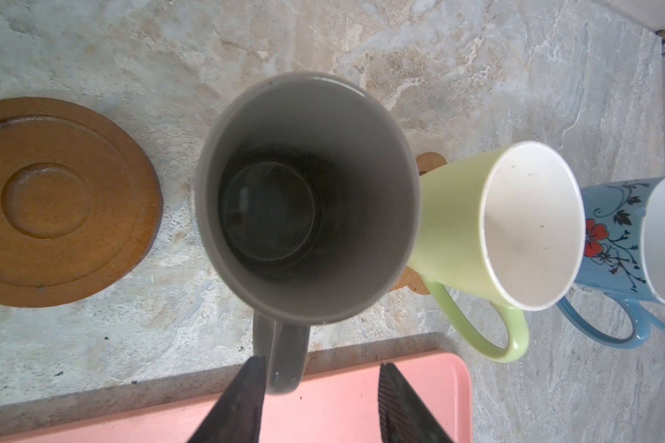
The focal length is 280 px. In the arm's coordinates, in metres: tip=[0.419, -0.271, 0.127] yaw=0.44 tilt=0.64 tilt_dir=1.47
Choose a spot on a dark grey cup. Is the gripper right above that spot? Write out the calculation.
Dark grey cup: pixel (281, 224)
Going straight down, the gripper lands at: (307, 356)
Offset right in the picture ~ 0.011 m, after correcting for the viewing angle (in raw pixels, the point is left of the landing spot)
Offset up in the picture ~ 0.050 m
Picture right, in the arm's axes = (cos(yaw), sin(yaw)) = (cos(0.44), sin(0.44)) = (0.905, 0.426)
Picture up, in the arm's axes = (-sin(yaw), cos(yaw)) = (-0.426, 0.905)
Move = offset right * picture right + offset up * picture up = 0.011 * (0.905, 0.426) + 0.050 * (-0.426, 0.905) = (-0.011, 0.050) m
Target = tip + move = (0.419, -0.271) + (-0.011, 0.050) = (0.408, -0.221) m
Length of the move = sqrt((-0.011)**2 + 0.050**2) = 0.051 m
Lined up (within 0.02 m)? 0.051 >= 0.02, so no
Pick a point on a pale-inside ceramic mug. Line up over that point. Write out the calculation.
Pale-inside ceramic mug: pixel (643, 248)
Going straight down, the gripper lands at: (307, 356)
Offset right in the picture ~ 0.253 m
Offset up in the picture ~ 0.032 m
Picture right, in the arm's axes = (cos(yaw), sin(yaw)) = (cos(0.44), sin(0.44)) = (0.905, 0.426)
Picture up, in the arm's axes = (-sin(yaw), cos(yaw)) = (-0.426, 0.905)
Move = offset right * picture right + offset up * picture up = 0.253 * (0.905, 0.426) + 0.032 * (-0.426, 0.905) = (0.215, 0.137) m
Target = tip + move = (0.419, -0.271) + (0.215, 0.137) = (0.634, -0.134) m
Length of the move = sqrt(0.215**2 + 0.137**2) = 0.255 m
Lined up before the move (within 0.02 m)? 0.255 >= 0.02, so no
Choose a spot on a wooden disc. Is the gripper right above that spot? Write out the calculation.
Wooden disc: pixel (51, 197)
Going straight down, the gripper lands at: (307, 356)
Offset right in the picture ~ -0.121 m
Offset up in the picture ~ 0.065 m
Picture right, in the arm's axes = (cos(yaw), sin(yaw)) = (cos(0.44), sin(0.44)) = (0.905, 0.426)
Picture up, in the arm's axes = (-sin(yaw), cos(yaw)) = (-0.426, 0.905)
Move = offset right * picture right + offset up * picture up = -0.121 * (0.905, 0.426) + 0.065 * (-0.426, 0.905) = (-0.137, 0.007) m
Target = tip + move = (0.419, -0.271) + (-0.137, 0.007) = (0.282, -0.264) m
Length of the move = sqrt((-0.137)**2 + 0.007**2) = 0.137 m
Lined up (within 0.02 m)? 0.137 >= 0.02, so no
